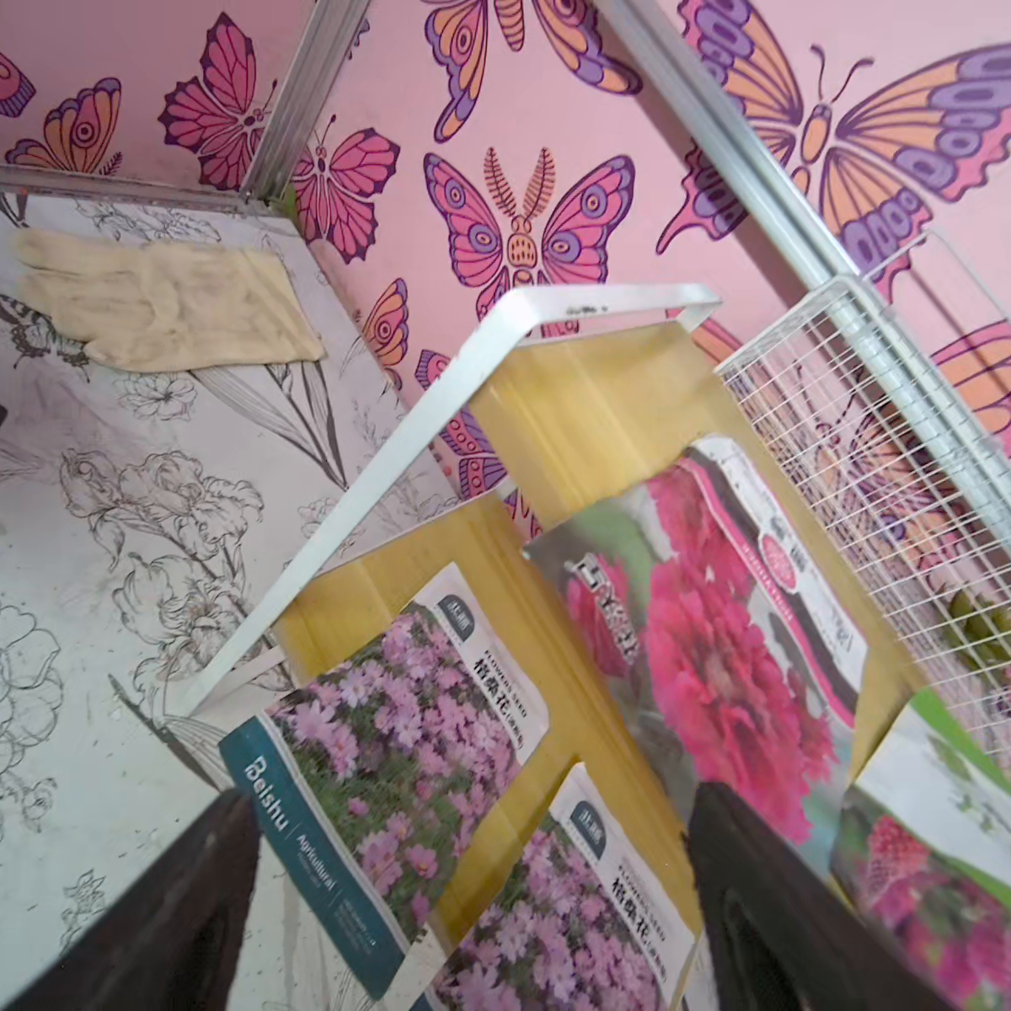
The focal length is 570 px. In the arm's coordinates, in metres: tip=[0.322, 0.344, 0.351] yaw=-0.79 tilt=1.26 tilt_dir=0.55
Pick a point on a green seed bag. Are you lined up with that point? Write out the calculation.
Green seed bag: at (976, 874)
Going straight down, the gripper lands at: (107, 961)
Error right in the image ≈ 0.190 m
Error up in the image ≈ 0.011 m
Image right, in the arm's axes = (cos(yaw), sin(yaw)) = (cos(-0.79), sin(-0.79)) = (0.704, -0.710)
Image up, in the arm's axes = (-sin(yaw), cos(yaw)) = (0.710, 0.704)
Move = error right × image right + error up × image up = 0.190 × (0.704, -0.710) + 0.011 × (0.710, 0.704) = (0.142, -0.127) m
New position = tip + move = (0.322, 0.344) + (0.142, -0.127) = (0.464, 0.217) m
Distance to move = √(0.142² + (-0.127)²) = 0.191 m
Lined up (within 0.02 m)? 0.191 ≥ 0.02, so no
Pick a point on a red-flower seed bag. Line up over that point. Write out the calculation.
Red-flower seed bag: at (712, 630)
Going straight down, the gripper lands at: (107, 961)
Error right in the image ≈ 0.089 m
Error up in the image ≈ 0.063 m
Image right, in the arm's axes = (cos(yaw), sin(yaw)) = (cos(-0.79), sin(-0.79)) = (0.704, -0.710)
Image up, in the arm's axes = (-sin(yaw), cos(yaw)) = (0.710, 0.704)
Move = error right × image right + error up × image up = 0.089 × (0.704, -0.710) + 0.063 × (0.710, 0.704) = (0.107, -0.019) m
New position = tip + move = (0.322, 0.344) + (0.107, -0.019) = (0.429, 0.325) m
Distance to move = √(0.107² + (-0.019)²) = 0.109 m
Lined up before moving (within 0.02 m)? 0.109 ≥ 0.02, so no
